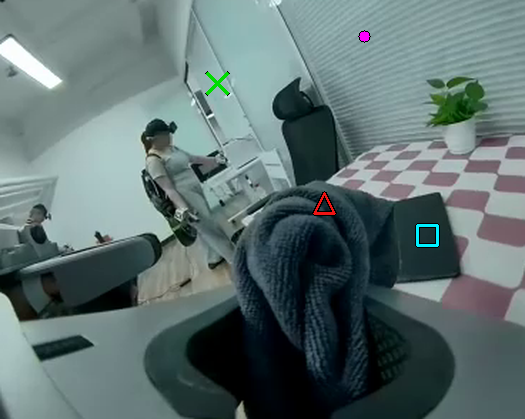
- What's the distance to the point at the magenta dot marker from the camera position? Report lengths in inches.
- Approx. 22.4 in
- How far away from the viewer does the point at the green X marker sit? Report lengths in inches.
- Approx. 80.3 in
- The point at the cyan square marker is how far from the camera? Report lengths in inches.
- Approx. 12.0 in
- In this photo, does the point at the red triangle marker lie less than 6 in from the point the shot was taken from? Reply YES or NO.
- YES
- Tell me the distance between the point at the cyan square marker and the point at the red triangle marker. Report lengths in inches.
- Approx. 13.2 in
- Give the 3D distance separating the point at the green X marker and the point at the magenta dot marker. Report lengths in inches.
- Approx. 72.6 in
